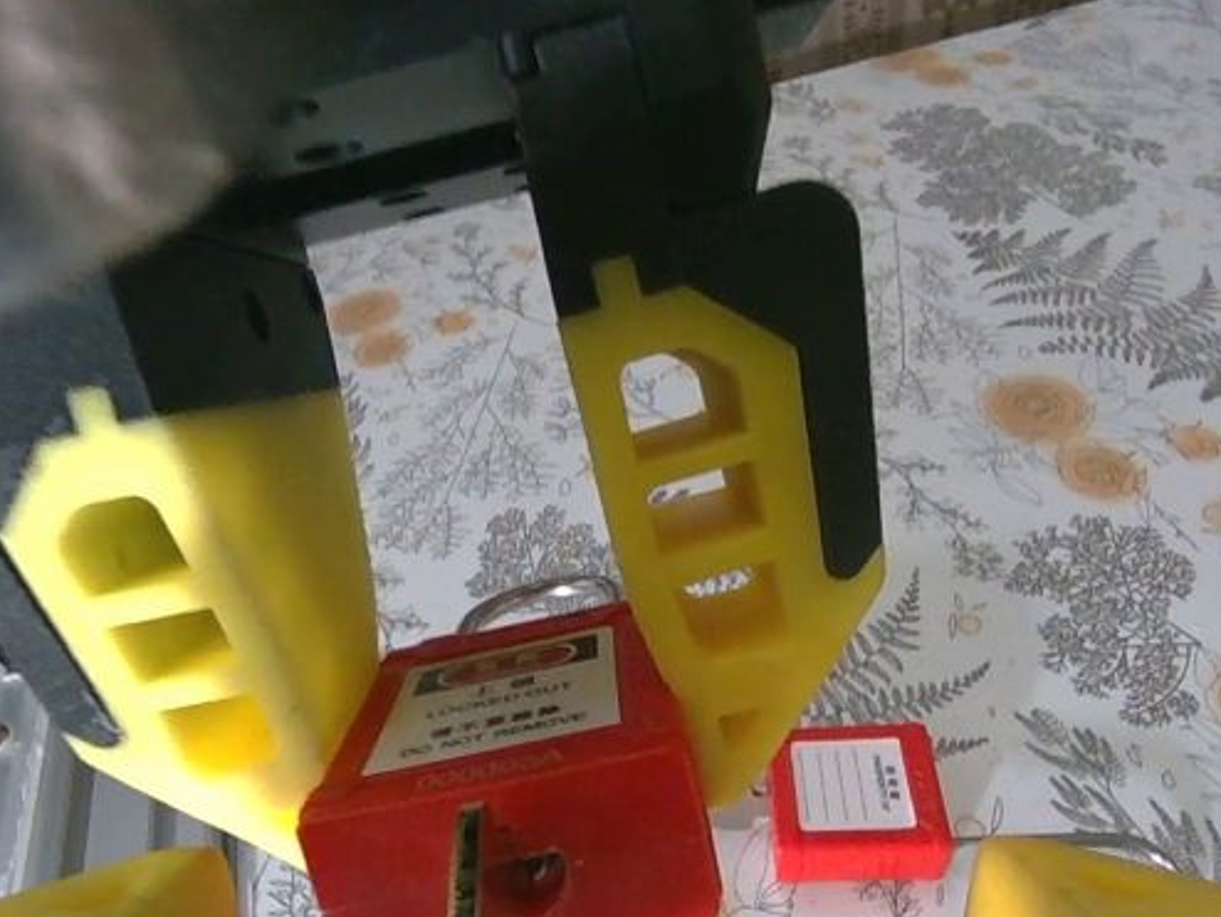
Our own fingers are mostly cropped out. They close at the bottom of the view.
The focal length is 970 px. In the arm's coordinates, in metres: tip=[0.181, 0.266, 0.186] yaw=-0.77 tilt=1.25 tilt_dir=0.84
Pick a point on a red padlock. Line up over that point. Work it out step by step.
Red padlock: pixel (500, 797)
Going straight down, the gripper lands at: (602, 891)
Offset right in the image ≈ -0.008 m
Offset up in the image ≈ 0.004 m
Image right, in the arm's axes = (cos(yaw), sin(yaw)) = (cos(-0.77), sin(-0.77)) = (0.718, -0.696)
Image up, in the arm's axes = (-sin(yaw), cos(yaw)) = (0.696, 0.718)
Move = offset right × image right + offset up × image up = -0.008 × (0.718, -0.696) + 0.004 × (0.696, 0.718) = (-0.003, 0.008) m
New position = tip + move = (0.181, 0.266) + (-0.003, 0.008) = (0.178, 0.274) m
Length of the move = √((-0.003)² + 0.008²) = 0.009 m
Lined up already (within 0.02 m)? 0.009 < 0.02, so yes
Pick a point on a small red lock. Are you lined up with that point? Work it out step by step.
Small red lock: pixel (853, 802)
Going straight down, the gripper lands at: (602, 891)
Offset right in the image ≈ 0.050 m
Offset up in the image ≈ 0.092 m
Image right, in the arm's axes = (cos(yaw), sin(yaw)) = (cos(-0.77), sin(-0.77)) = (0.718, -0.696)
Image up, in the arm's axes = (-sin(yaw), cos(yaw)) = (0.696, 0.718)
Move = offset right × image right + offset up × image up = 0.050 × (0.718, -0.696) + 0.092 × (0.696, 0.718) = (0.100, 0.031) m
New position = tip + move = (0.181, 0.266) + (0.100, 0.031) = (0.281, 0.297) m
Length of the move = √(0.100² + 0.031²) = 0.105 m
Lined up (within 0.02 m)? 0.105 ≥ 0.02, so no
